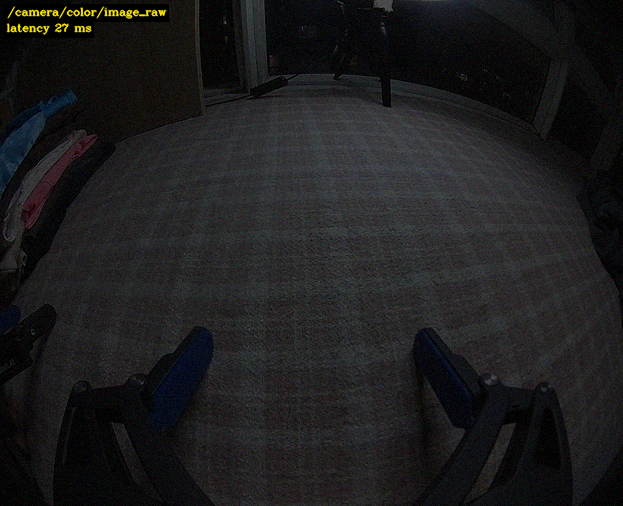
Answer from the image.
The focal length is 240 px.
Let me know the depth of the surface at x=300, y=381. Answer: approximately 12 centimetres
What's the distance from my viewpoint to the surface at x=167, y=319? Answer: approximately 14 centimetres
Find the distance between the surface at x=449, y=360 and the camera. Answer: approximately 8 centimetres
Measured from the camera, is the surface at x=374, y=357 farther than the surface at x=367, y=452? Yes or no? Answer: yes
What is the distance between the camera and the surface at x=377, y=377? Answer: approximately 12 centimetres
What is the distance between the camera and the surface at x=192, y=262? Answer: approximately 16 centimetres
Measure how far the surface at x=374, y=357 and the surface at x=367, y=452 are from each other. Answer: approximately 5 centimetres
